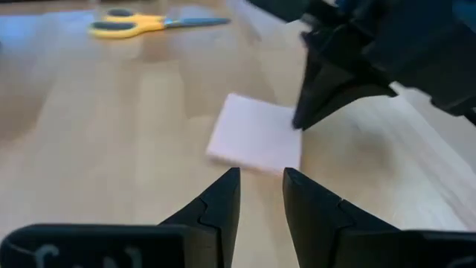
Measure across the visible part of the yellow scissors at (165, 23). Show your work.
True span ≈ 18.0 cm
Edge pixels: (91, 23), (220, 23)
Span in the image = 220 - 91 = 129 px
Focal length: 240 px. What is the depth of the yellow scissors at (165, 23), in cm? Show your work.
Depth = focal length · true span / span in the image = 240 · 18.0 / 129 = 33.5 cm
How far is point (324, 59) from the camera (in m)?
0.172
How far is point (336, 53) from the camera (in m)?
0.170
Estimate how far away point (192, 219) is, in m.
0.062
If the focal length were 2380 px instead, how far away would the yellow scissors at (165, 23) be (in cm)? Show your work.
Depth = focal length · true span / span in the image = 2380 · 18.0 / 129 = 332.1 cm
